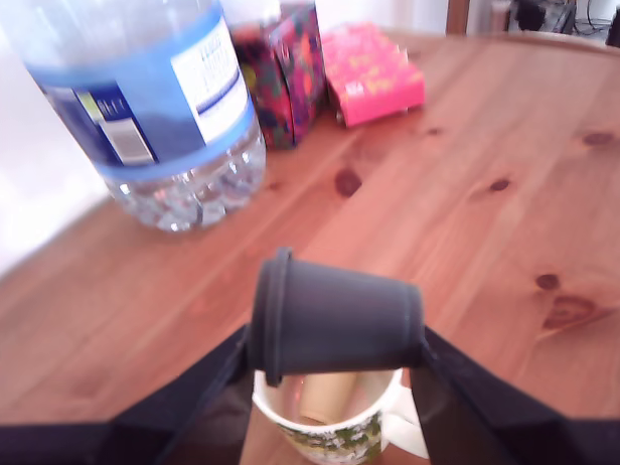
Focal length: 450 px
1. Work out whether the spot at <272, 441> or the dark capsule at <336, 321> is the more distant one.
the spot at <272, 441>
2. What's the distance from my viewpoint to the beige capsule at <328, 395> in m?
approximately 0.263 meters
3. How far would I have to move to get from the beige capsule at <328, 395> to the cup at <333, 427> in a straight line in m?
approximately 0.059 meters
